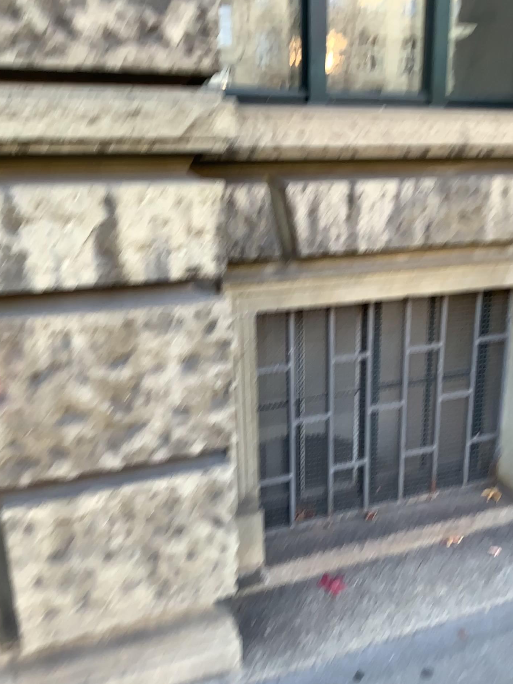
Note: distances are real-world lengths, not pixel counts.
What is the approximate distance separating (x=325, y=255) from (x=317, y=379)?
21.3 inches

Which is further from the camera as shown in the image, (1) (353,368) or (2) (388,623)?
(1) (353,368)

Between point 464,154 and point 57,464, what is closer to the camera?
point 57,464

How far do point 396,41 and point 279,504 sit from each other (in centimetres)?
373

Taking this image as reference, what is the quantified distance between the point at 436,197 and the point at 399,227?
18 centimetres

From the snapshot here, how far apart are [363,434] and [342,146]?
1.23 metres

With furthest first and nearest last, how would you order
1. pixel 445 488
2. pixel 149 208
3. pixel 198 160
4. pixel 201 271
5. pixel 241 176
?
1. pixel 445 488
2. pixel 241 176
3. pixel 198 160
4. pixel 201 271
5. pixel 149 208

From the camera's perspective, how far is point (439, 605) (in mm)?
2174

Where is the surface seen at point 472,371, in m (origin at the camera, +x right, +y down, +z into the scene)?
(0.98, 0.13, 2.61)

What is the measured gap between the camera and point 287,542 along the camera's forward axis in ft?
7.87

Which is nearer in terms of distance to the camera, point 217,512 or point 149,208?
point 149,208

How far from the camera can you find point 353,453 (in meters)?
2.53

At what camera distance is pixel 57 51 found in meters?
1.30

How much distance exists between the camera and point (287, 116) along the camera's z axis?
180 centimetres

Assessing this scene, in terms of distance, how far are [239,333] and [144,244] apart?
0.58 meters

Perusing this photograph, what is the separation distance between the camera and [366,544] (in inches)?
95.4

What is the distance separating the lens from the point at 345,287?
6.93 ft

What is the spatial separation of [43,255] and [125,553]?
88 cm

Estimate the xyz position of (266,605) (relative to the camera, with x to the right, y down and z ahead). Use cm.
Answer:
(4, 98, 216)

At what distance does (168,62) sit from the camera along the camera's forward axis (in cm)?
139

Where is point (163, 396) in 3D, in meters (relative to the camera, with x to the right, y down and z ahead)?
(-0.26, 0.15, 1.58)

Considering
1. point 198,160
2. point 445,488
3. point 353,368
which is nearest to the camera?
point 198,160

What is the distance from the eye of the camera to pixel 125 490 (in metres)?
1.62
